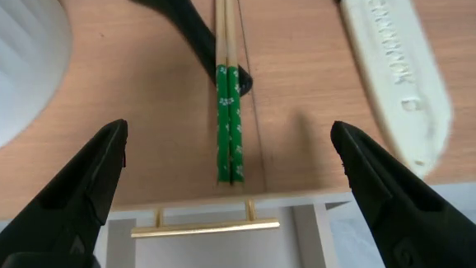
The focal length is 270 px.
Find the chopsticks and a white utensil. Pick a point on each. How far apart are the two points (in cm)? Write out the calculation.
Chopsticks: at (227, 86), depth: about 17.0 cm
White utensil: at (399, 78), depth: about 16.5 cm
Difference in the image plane: about 10.6 cm
Depth difference = 17.0 - 16.5 = 0.5 cm
Total distance = sqrt(difference in the image plane^2 + depth difference^2) = sqrt(10.6^2 + 0.5^2) = 10.6 cm
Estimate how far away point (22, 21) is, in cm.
15.6
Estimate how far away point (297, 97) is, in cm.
17.5
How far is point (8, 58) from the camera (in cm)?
15.1
